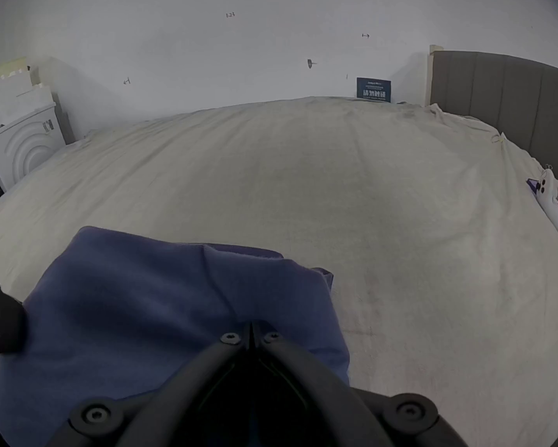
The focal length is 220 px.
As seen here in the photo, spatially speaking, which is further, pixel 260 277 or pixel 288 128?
pixel 288 128

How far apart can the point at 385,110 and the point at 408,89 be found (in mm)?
497

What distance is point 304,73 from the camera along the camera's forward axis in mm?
884

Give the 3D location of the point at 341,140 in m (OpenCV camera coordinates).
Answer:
(0.116, -0.150, 0.376)

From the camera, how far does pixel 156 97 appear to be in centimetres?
94.7

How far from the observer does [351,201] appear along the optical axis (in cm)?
22.7

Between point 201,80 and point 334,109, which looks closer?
point 334,109

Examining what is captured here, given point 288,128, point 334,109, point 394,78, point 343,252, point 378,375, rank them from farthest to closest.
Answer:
point 394,78
point 334,109
point 288,128
point 343,252
point 378,375

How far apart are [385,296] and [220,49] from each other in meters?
1.15

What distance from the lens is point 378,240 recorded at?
0.600 ft

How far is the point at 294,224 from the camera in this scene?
0.20 m

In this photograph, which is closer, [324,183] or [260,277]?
[260,277]

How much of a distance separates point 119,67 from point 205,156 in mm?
1174

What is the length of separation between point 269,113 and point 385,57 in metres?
0.74

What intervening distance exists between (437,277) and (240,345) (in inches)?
6.24

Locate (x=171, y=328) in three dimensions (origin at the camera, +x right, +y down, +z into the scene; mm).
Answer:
(-63, 64, 112)

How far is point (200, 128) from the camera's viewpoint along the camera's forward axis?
1.688ft

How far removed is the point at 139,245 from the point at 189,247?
0.131ft

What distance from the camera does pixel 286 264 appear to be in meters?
0.13

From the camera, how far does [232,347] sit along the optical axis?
7.7 cm

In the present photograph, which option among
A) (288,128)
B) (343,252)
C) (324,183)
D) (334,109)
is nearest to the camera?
(343,252)

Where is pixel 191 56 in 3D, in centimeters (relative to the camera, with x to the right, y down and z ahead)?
(-40.5, -82.7, 82.6)

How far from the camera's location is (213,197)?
0.24m
